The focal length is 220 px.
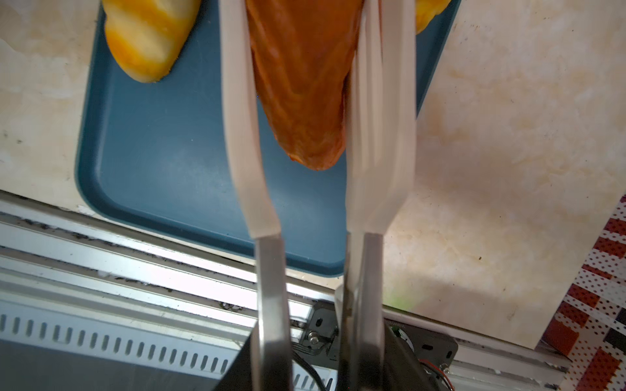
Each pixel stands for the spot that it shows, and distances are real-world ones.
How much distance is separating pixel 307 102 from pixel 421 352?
1.046 ft

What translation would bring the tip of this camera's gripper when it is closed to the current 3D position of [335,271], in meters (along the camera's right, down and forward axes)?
(0.021, 0.031, 0.143)

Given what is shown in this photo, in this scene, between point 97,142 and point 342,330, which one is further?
point 97,142

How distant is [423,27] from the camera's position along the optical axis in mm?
186

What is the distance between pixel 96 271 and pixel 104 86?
0.548 feet

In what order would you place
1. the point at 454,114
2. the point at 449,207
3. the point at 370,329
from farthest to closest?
the point at 449,207
the point at 454,114
the point at 370,329

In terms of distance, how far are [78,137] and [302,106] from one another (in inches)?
9.13

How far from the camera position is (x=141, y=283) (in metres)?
0.23

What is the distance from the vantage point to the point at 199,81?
0.19 metres

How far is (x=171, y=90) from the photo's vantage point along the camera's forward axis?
0.19 metres

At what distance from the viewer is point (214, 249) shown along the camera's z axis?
223mm

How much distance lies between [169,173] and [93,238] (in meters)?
0.10

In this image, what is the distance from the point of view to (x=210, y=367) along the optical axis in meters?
0.24

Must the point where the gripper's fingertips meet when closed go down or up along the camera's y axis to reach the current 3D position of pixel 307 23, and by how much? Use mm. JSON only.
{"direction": "up", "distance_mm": 92}

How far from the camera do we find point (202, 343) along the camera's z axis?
0.24m

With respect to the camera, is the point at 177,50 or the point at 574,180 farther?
the point at 574,180

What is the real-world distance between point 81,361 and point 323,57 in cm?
35.2

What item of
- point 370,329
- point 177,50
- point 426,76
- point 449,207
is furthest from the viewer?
point 449,207

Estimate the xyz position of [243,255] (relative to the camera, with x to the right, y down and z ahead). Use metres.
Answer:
(-0.072, 0.059, 0.215)

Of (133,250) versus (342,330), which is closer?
(342,330)

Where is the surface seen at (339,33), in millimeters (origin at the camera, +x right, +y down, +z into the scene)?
(6, -42, 62)

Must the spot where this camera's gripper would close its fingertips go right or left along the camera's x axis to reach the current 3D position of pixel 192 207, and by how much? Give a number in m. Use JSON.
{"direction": "left", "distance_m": 0.118}

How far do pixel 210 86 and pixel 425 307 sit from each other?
1.075ft

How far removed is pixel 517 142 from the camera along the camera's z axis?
24.8cm

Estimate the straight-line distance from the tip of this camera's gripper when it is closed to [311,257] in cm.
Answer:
14.2

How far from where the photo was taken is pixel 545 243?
0.28 meters

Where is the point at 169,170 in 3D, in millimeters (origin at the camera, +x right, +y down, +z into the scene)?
(-134, -18, 199)
